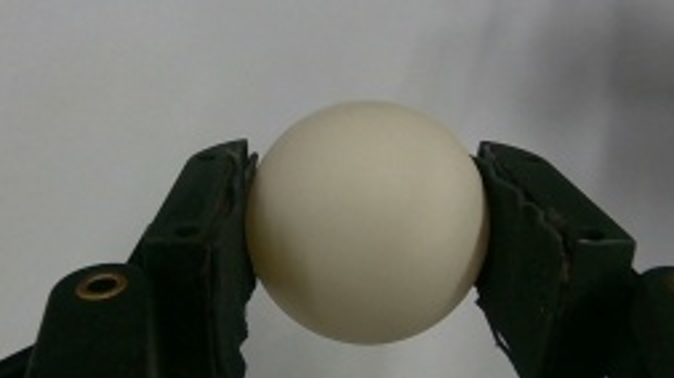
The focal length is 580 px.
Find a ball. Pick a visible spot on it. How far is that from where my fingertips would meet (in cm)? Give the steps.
Where the fingertips would meet: at (358, 209), depth ≈ 11.4 cm
Ball: at (366, 200), depth ≈ 7.2 cm
Ahead = object depth − fingertip depth = 7.2 − 11.4 = -4.2 cm
Right of the fingertips ≈ -0.2 cm
Down from the fingertips ≈ -0.4 cm
Straight-line distance = √(ahead² + right² + down²) = √((-4.2)² + (-0.2)² + (-0.4)²) = 4.2 cm
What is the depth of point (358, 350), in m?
0.20
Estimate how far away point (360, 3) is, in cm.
30.2
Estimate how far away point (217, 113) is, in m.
0.27
